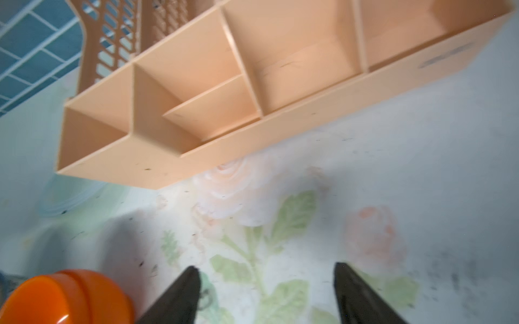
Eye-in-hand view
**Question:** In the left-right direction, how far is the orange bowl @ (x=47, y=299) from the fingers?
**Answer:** Taken left-right from the claw, the orange bowl @ (x=47, y=299) is located 16.4 cm left.

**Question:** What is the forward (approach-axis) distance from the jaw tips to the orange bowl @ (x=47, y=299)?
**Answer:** The approach-axis offset between the TCP and the orange bowl @ (x=47, y=299) is 1.8 cm.

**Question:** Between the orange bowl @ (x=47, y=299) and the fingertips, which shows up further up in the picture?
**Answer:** In the picture, the fingertips appear further up.

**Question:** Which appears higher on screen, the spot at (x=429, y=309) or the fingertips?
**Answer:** In the image, the fingertips appear higher than the spot at (x=429, y=309).

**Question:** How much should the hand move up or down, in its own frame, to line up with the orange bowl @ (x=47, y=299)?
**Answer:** In the tool frame, the up-or-down offset from the tool line to the orange bowl @ (x=47, y=299) is 5.8 cm down.

